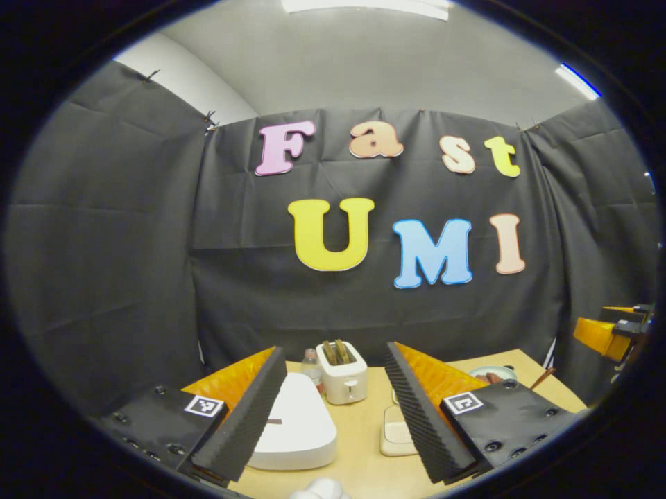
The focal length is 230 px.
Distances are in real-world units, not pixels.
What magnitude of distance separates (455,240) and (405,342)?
517mm

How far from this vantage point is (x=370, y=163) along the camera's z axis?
33.48 inches

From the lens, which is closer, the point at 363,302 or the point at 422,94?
the point at 363,302

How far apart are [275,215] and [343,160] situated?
1.289 feet

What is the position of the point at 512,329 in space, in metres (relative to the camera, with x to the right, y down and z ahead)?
(0.875, 0.441, 0.746)

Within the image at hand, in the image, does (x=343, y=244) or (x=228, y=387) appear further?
(x=343, y=244)

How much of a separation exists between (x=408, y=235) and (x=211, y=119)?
140.3 cm

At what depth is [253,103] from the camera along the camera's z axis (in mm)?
2305

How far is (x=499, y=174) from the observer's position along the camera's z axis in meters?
0.78

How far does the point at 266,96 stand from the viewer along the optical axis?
2.19m

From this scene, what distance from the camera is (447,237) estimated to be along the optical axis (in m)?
0.80

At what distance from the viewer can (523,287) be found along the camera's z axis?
74.4cm

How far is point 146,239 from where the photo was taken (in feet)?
2.19

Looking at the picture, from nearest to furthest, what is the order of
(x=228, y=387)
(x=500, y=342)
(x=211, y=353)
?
1. (x=228, y=387)
2. (x=500, y=342)
3. (x=211, y=353)

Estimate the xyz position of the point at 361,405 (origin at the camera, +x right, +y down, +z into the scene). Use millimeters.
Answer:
(93, 579, 548)

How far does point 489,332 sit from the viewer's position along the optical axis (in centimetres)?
76.1

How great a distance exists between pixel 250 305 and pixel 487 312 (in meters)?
1.04

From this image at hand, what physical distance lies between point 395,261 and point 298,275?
380 mm

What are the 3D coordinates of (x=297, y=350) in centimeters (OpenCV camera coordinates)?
(-15.0, 48.8, 84.6)

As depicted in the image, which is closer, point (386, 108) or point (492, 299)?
point (492, 299)

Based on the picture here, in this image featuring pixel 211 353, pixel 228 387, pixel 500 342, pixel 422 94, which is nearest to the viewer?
pixel 228 387

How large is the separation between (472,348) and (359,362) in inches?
23.11

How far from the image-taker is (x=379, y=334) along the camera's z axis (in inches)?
32.40
